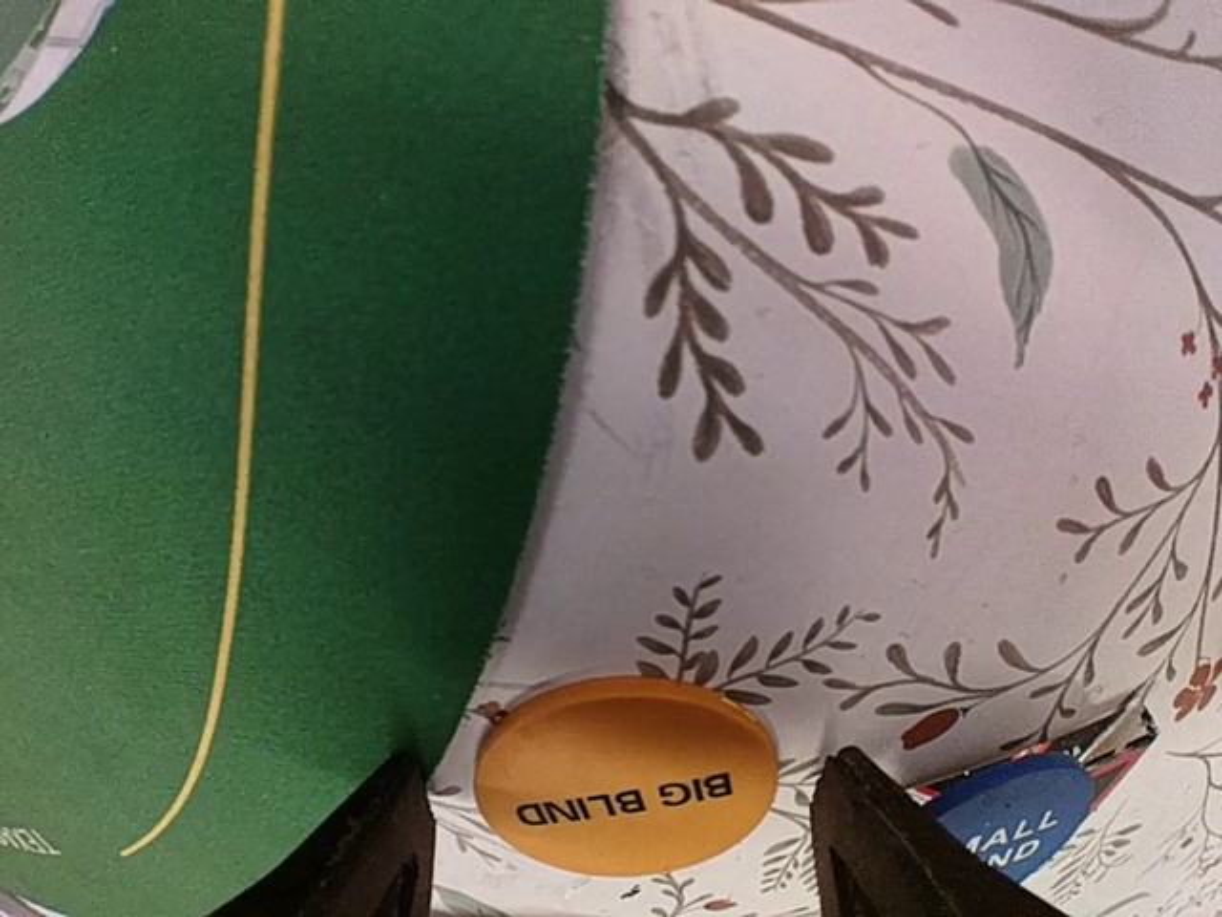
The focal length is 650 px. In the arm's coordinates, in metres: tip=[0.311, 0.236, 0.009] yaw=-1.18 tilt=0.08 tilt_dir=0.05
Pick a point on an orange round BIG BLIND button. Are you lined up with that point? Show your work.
Orange round BIG BLIND button: pixel (608, 774)
Spot straight below the gripper: (623, 787)
Gap right in the picture ≈ -0.002 m
Gap up in the picture ≈ 0.005 m
Picture right, in the arm's axes = (cos(yaw), sin(yaw)) = (cos(-1.18), sin(-1.18)) = (0.381, -0.925)
Picture up, in the arm's axes = (-sin(yaw), cos(yaw)) = (0.925, 0.381)
Move = gap right * picture right + gap up * picture up = -0.002 * (0.381, -0.925) + 0.005 * (0.925, 0.381) = (0.004, 0.004) m
Goal = tip + move = (0.311, 0.236) + (0.004, 0.004) = (0.315, 0.240) m
Length of the move = sqrt(0.004^2 + 0.004^2) = 0.006 m
Lined up (within 0.02 m)? 0.006 < 0.02, so yes
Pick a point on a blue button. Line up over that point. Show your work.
Blue button: pixel (1016, 810)
Spot straight below the gripper: (623, 787)
Gap right in the picture ≈ 0.067 m
Gap up in the picture ≈ -0.008 m
Picture right, in the arm's axes = (cos(yaw), sin(yaw)) = (cos(-1.18), sin(-1.18)) = (0.381, -0.925)
Picture up, in the arm's axes = (-sin(yaw), cos(yaw)) = (0.925, 0.381)
Move = gap right * picture right + gap up * picture up = 0.067 * (0.381, -0.925) + (-0.008) * (0.925, 0.381) = (0.018, -0.065) m
Goal = tip + move = (0.311, 0.236) + (0.018, -0.065) = (0.329, 0.171) m
Length of the move = sqrt(0.018^2 + (-0.065)^2) = 0.067 m
Lined up to begin with (within 0.02 m)? 0.067 >= 0.02, so no
